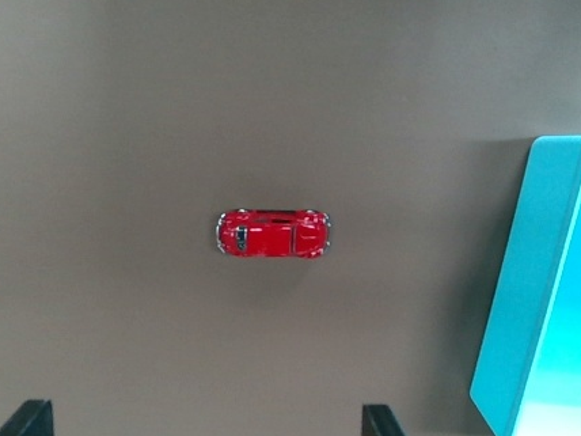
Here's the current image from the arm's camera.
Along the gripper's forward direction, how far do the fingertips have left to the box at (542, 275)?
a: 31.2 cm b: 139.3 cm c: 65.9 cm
a
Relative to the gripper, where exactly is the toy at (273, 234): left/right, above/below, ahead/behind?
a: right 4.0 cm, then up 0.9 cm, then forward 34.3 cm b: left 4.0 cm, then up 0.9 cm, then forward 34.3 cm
a
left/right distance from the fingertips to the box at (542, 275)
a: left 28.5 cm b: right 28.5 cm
b
